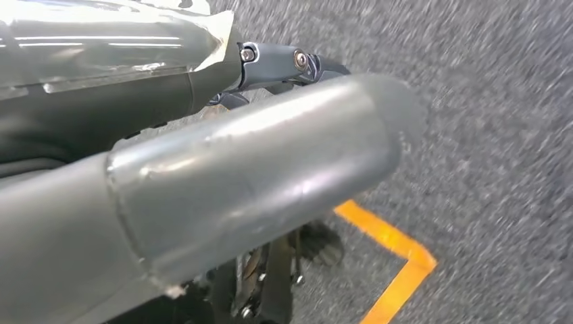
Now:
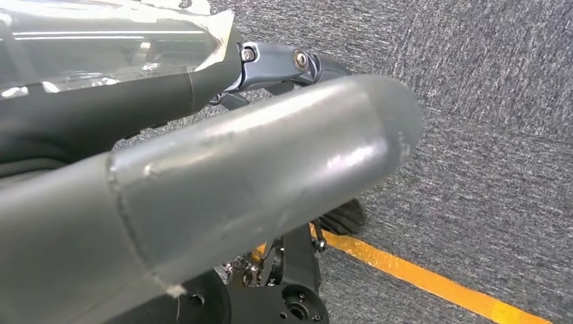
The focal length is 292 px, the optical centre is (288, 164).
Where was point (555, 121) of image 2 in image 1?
out of view
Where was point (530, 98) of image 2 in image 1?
out of view
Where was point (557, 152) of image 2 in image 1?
out of view
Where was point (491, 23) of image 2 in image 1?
out of view
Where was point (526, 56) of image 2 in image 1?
out of view
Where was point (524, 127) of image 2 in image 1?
out of view
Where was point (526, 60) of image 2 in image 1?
out of view
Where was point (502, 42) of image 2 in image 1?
out of view
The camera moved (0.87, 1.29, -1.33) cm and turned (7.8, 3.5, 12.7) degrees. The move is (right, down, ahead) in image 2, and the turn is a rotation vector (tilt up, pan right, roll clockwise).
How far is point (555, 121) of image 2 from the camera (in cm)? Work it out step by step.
Same point in image 1: out of view, so can't triangulate
Estimated depth ≈ 23.4 cm
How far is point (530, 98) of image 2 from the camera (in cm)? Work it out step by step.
Same point in image 1: out of view, so can't triangulate
Estimated depth ≈ 23.5 cm
